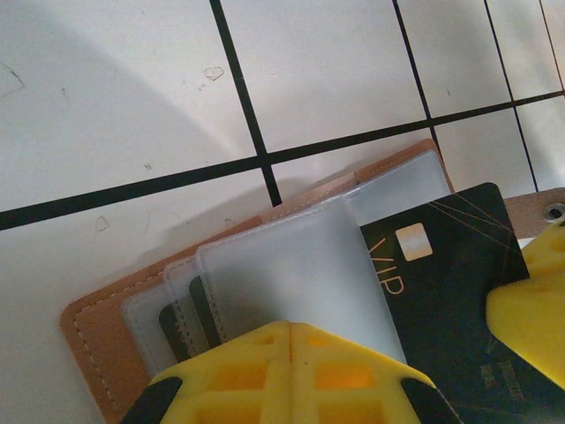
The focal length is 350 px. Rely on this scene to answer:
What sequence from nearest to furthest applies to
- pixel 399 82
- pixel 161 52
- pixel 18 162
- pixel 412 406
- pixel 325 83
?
1. pixel 412 406
2. pixel 18 162
3. pixel 161 52
4. pixel 325 83
5. pixel 399 82

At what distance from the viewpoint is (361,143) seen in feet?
0.460

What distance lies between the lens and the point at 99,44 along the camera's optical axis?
0.091 metres

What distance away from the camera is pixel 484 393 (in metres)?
0.111

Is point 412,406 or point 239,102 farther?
point 239,102

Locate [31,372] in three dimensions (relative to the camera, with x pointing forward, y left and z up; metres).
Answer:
(0.074, 0.054, -0.034)

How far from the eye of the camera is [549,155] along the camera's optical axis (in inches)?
9.69

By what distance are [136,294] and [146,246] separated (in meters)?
0.013

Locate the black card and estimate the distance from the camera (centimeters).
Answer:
(440, 282), 11.1 centimeters

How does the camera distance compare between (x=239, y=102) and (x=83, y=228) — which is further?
(x=239, y=102)

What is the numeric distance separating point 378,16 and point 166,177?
12.6cm

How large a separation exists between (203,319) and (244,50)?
3.37 inches

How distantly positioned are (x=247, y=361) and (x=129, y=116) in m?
0.069

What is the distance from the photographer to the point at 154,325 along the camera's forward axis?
8.4 centimetres

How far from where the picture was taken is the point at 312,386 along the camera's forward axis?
6.2 centimetres

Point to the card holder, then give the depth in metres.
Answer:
(89,343), 0.078 metres

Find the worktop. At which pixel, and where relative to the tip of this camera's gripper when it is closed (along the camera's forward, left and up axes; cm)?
[133, 89], offset (0.0, 4.1, 6.8)

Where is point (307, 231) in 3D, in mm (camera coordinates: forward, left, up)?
(107, -8, -5)

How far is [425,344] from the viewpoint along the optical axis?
4.51 inches

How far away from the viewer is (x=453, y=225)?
0.107m
